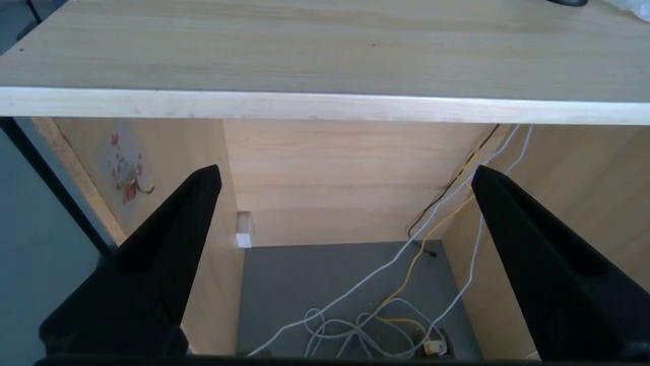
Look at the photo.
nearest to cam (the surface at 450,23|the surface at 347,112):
The surface at 347,112
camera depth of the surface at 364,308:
107.2 centimetres
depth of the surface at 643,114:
24.6 centimetres
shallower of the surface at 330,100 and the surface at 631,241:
The surface at 330,100
